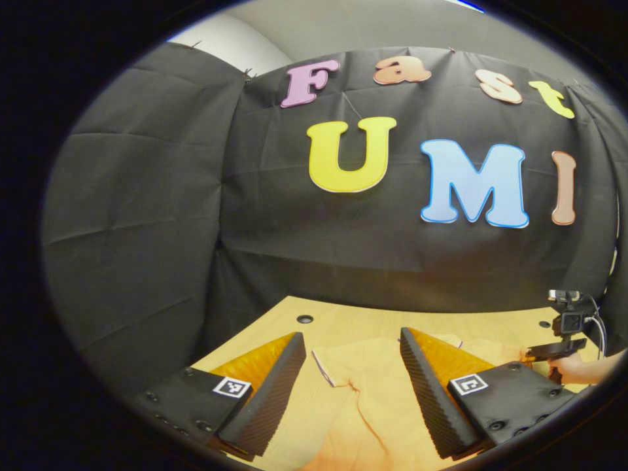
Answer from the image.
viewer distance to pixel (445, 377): 6.2 cm
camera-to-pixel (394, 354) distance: 44.2 cm
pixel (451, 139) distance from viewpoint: 57.7 cm
